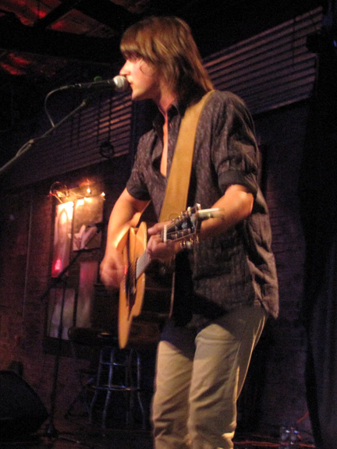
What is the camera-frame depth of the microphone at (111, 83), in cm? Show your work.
Edge pixels: (60, 86), (128, 86)
Physical span across the line of sight: about 33.9 cm
Apparent span = 128 - 60 = 68 px
Focal length: about 560 px
Distance from the camera = focal length * physical span / apparent span = 560 * 33.9 / 68 = 279.2 cm
